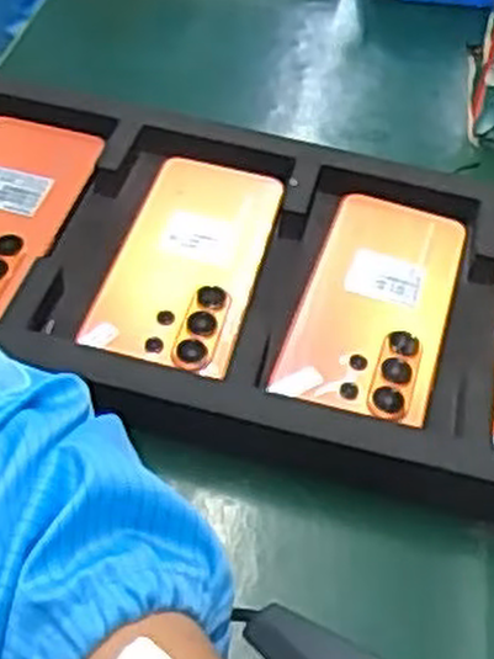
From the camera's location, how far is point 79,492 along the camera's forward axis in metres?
0.345

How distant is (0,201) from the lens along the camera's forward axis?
0.561 m

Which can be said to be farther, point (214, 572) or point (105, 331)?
point (105, 331)

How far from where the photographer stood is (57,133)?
2.000 ft

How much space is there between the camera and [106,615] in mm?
334

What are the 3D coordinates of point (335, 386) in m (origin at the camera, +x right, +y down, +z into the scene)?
(0.044, 0.027, 0.493)

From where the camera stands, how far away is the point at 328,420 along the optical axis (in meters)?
0.461

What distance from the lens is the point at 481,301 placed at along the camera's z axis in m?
0.557

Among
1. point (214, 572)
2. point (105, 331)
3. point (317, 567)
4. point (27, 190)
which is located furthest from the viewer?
point (27, 190)

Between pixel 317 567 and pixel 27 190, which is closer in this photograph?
pixel 317 567

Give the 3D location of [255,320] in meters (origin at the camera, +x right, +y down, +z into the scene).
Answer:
(0.004, -0.005, 0.506)

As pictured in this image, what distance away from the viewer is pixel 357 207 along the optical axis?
59.0cm

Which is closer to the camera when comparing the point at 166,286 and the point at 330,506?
the point at 330,506

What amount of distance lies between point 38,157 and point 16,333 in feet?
0.522

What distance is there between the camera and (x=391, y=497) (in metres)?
0.472

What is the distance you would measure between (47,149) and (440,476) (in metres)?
0.311

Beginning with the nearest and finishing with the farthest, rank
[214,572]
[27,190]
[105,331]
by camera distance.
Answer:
[214,572]
[105,331]
[27,190]

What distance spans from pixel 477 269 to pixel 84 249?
0.226 meters

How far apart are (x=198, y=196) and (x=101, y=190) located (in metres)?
0.059

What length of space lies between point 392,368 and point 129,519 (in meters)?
0.188

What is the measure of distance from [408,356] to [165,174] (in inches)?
7.46

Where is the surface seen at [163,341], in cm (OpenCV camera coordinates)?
(-4.2, 0.5, 49.8)

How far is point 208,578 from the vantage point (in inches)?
14.56
